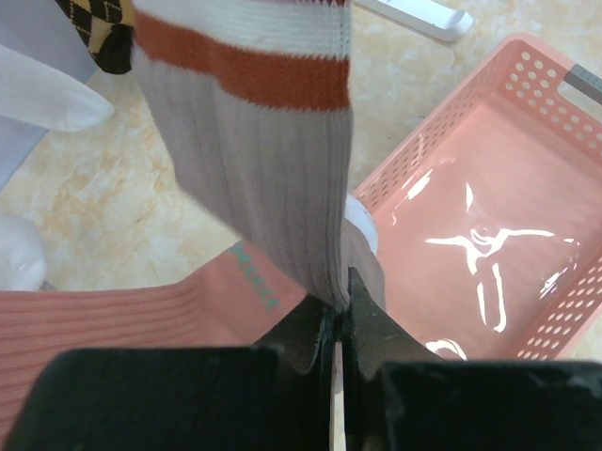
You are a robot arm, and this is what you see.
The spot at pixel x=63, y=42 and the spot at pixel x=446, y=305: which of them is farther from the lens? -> The spot at pixel x=63, y=42
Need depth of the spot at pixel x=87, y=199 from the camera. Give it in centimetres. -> 49.8 centimetres
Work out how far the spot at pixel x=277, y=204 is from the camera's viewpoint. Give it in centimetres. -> 10.2 centimetres
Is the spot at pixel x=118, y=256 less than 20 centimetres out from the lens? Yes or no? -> No
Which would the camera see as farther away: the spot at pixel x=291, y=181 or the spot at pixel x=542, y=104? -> The spot at pixel x=542, y=104
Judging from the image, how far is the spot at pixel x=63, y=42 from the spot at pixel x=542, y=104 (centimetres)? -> 55.2 centimetres
